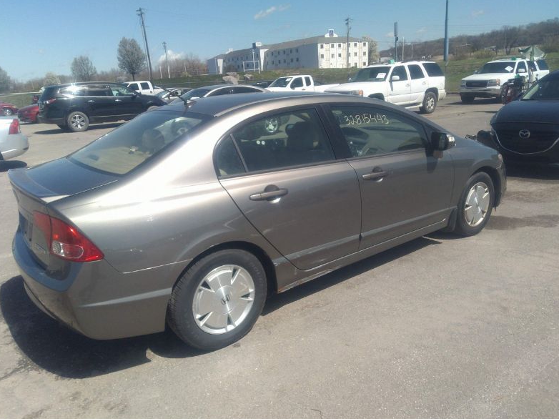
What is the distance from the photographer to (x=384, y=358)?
3.06 metres

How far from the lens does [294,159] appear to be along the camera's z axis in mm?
3527

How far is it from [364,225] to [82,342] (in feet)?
7.73

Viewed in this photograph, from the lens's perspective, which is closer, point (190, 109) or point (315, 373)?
point (315, 373)

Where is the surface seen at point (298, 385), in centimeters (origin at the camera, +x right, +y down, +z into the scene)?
(11, 107, 282)

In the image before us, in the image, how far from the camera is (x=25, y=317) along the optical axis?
12.1 ft

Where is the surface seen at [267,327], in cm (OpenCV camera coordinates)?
(-9, 89, 348)

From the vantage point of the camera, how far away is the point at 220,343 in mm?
3164

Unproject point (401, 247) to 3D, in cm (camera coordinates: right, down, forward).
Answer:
(130, 40, 495)

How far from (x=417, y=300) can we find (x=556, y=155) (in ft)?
15.3

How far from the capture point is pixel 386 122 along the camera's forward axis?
4.23 meters

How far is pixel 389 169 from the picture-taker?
3994mm

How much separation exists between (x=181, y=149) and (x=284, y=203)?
0.82m

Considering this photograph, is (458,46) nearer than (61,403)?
No

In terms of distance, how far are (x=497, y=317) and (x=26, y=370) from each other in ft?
11.0

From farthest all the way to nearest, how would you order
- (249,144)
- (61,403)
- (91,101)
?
(91,101)
(249,144)
(61,403)

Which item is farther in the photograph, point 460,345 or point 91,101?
point 91,101

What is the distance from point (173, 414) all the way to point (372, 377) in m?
1.21

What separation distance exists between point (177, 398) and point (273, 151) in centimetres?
179

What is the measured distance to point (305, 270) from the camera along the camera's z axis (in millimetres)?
3574

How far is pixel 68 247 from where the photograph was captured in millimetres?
2625

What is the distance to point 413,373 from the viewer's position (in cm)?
290

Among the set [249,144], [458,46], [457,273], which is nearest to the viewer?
[249,144]
